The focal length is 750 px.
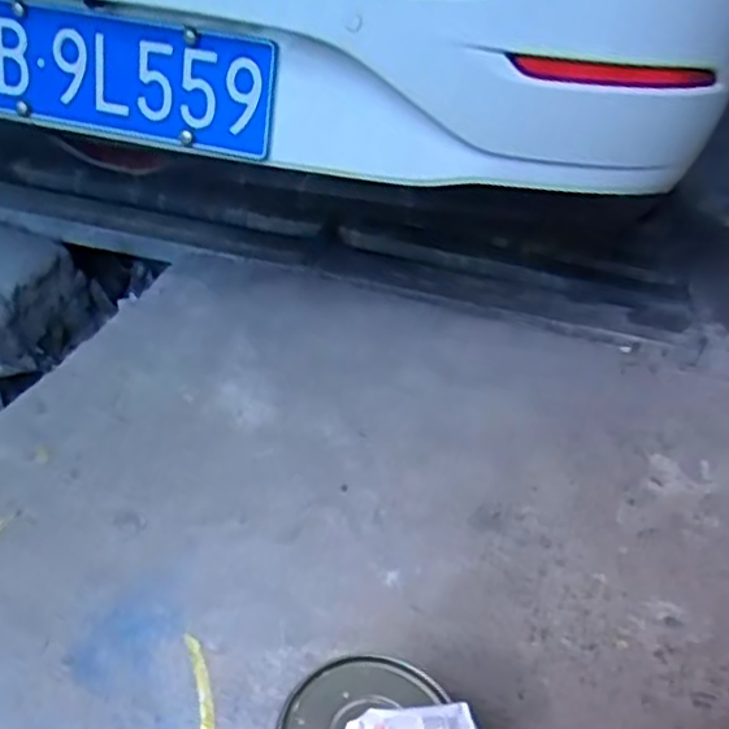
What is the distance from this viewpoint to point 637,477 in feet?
3.762

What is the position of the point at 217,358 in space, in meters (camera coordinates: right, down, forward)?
(-0.248, -0.011, 1.266)

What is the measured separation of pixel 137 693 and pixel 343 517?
34.1 cm

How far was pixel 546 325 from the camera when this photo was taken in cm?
151.8

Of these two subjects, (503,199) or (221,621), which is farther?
(503,199)

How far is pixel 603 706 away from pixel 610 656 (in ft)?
0.219

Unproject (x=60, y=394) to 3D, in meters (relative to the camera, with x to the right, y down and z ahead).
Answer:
(-0.479, 0.047, 1.172)

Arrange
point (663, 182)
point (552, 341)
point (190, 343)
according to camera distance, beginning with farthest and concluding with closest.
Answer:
point (552, 341) > point (190, 343) > point (663, 182)

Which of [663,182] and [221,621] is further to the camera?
[663,182]

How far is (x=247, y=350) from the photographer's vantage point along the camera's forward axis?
1.305 meters

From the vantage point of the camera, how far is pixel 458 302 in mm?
1545

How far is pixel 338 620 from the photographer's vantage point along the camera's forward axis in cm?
88.3

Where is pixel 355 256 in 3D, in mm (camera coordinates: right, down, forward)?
(-20, -235, 1648)

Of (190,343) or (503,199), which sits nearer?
(503,199)

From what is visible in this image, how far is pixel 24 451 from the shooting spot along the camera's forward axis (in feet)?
3.486

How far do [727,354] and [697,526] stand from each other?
1.749 feet

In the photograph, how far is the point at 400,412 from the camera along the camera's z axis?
47.28 inches

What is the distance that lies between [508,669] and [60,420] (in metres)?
0.718

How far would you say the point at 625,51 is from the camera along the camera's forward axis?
1250 millimetres

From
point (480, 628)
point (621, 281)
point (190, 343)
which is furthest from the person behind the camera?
point (621, 281)

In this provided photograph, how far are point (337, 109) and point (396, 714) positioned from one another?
2.216 feet

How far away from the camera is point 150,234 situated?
1.616 m

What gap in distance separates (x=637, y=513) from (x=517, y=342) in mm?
462
